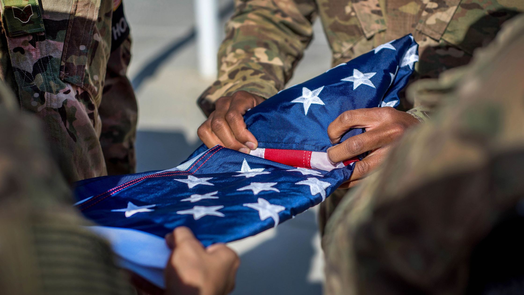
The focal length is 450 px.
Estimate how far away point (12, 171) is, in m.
0.315
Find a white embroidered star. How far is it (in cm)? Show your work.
Position in the image: (203, 211)
Opposite edges: (176, 212), (223, 213)
Apparent size = √((223 - 176)² + (213 - 212)²) = 47 px
Real size ≈ 5.2 cm
Distance from the camera = focal length · real size / apparent size = 450 · 5.2 / 47 = 49.8 cm
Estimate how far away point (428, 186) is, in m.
0.309
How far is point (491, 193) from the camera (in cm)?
30.4
